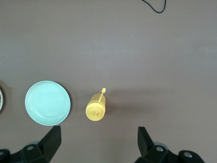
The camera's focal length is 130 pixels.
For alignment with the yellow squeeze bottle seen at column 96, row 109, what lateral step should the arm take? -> Should be 2.8 centimetres left.
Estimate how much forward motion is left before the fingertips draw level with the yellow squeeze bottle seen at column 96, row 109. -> 24.4 centimetres from the fingertips.
